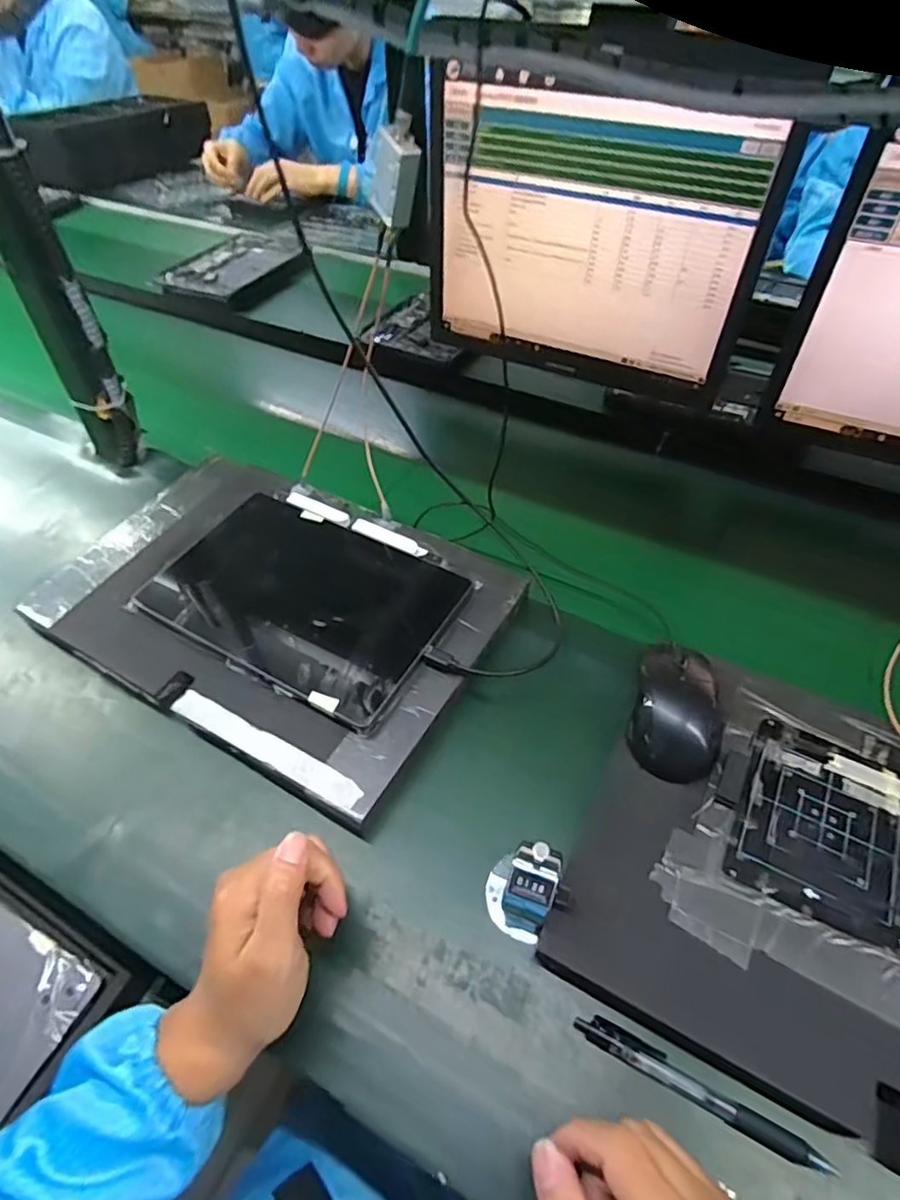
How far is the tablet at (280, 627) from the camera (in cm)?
54.7
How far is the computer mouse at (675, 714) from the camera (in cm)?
46.4
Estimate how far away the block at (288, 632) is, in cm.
56.5
